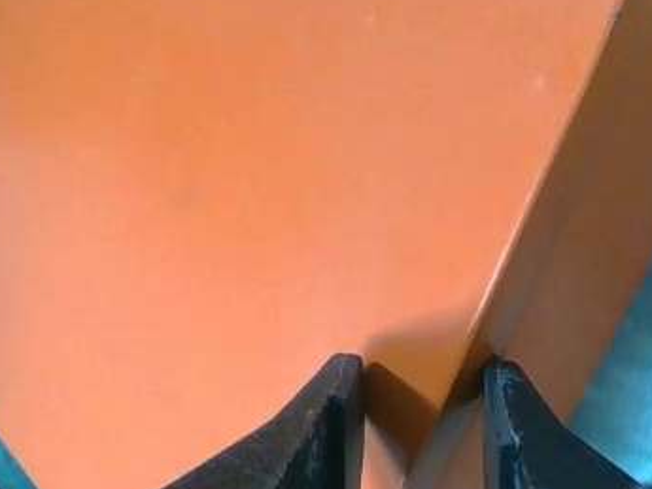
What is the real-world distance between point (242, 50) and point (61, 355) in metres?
0.100

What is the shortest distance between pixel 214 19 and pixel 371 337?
0.073m

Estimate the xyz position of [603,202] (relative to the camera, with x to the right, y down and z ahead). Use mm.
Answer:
(49, -7, 139)

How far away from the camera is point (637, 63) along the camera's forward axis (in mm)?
123

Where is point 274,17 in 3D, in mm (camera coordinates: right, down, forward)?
(-9, -43, 160)

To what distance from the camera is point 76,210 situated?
212 mm

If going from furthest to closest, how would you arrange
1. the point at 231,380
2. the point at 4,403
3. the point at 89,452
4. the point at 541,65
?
the point at 4,403 → the point at 89,452 → the point at 231,380 → the point at 541,65

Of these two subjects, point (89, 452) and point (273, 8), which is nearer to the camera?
point (273, 8)

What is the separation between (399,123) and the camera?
14.0cm

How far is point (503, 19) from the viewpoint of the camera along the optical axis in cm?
12.5

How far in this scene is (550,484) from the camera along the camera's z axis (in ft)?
0.275

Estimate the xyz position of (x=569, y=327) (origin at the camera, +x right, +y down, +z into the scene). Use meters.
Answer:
(0.048, 0.016, 0.157)

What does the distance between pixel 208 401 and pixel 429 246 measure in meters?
0.068

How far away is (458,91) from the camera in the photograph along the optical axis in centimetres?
13.1

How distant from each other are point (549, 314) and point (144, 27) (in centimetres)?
10.8

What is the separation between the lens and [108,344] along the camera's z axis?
0.673ft

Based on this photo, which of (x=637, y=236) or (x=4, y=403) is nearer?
(x=637, y=236)

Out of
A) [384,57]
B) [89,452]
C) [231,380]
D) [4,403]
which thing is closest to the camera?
[384,57]

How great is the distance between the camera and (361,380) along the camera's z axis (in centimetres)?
14.2

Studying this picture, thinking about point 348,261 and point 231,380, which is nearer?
point 348,261

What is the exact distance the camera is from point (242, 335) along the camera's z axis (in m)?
0.170
